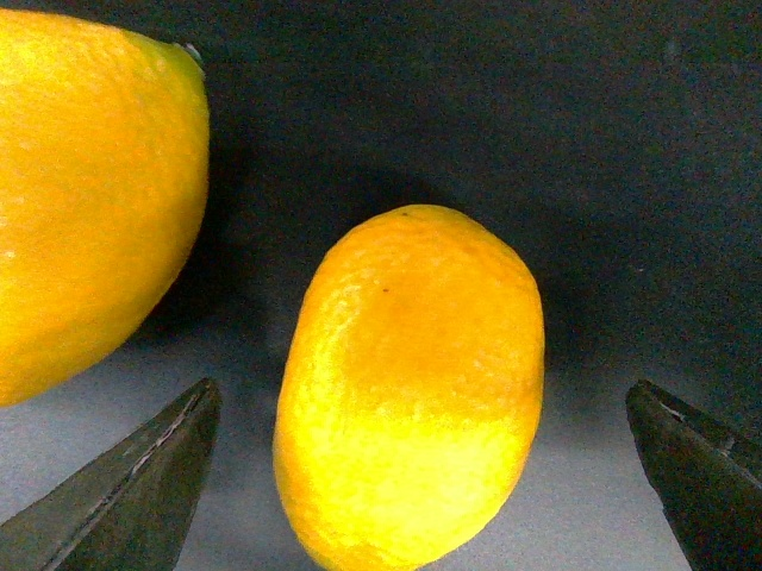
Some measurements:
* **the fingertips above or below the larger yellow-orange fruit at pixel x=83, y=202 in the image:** below
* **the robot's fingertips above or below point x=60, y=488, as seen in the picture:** above
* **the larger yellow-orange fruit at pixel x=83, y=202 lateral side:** left
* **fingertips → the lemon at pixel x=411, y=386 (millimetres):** 19
